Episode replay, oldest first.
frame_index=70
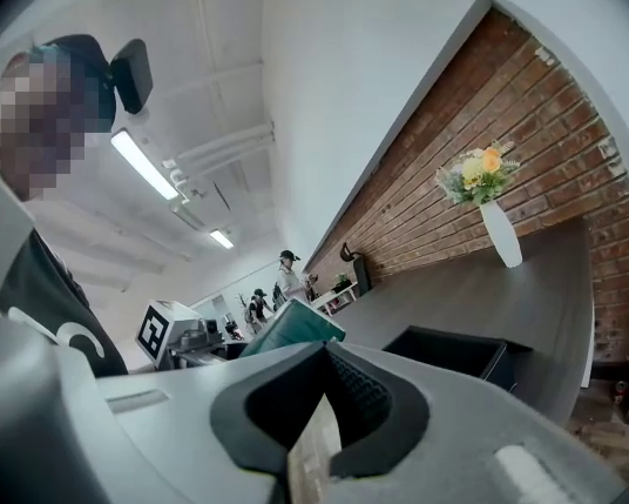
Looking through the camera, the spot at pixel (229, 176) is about eight feet away.
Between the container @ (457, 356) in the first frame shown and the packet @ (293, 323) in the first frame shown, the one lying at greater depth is the container.
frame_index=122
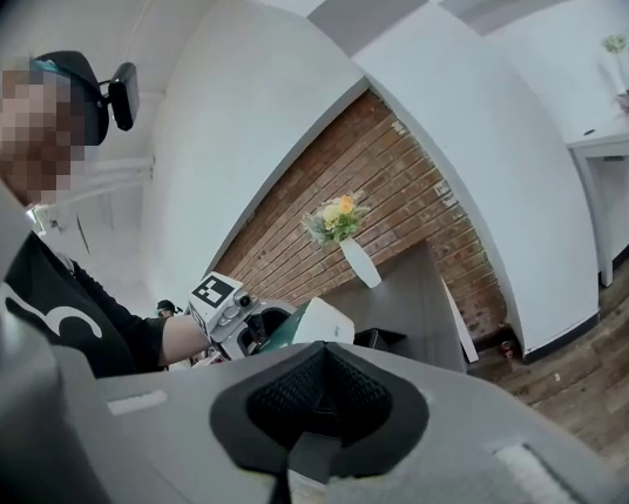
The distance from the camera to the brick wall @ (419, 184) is two feet.
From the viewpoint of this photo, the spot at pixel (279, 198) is three feet away.
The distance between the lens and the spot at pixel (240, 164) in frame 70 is eight feet.
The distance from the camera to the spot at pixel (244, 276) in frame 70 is fourteen feet.
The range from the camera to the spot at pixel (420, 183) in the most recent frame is two feet.
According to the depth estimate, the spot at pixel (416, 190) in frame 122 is two feet from the camera.
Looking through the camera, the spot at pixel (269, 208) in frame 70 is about thirteen feet away.
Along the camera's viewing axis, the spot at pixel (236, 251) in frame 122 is four feet out.
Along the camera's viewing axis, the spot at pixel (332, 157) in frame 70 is four feet out.
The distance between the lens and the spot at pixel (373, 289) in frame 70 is four feet.
